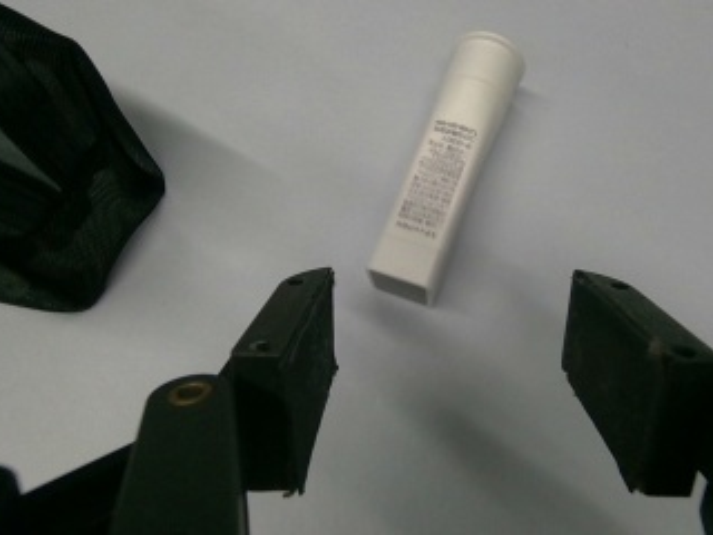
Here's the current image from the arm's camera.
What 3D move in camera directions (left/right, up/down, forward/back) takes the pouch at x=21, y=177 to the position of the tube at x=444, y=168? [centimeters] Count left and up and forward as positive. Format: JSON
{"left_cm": -10.7, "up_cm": 0.7, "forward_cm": 2.4}

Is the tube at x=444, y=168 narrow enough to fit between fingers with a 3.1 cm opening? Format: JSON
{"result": true}

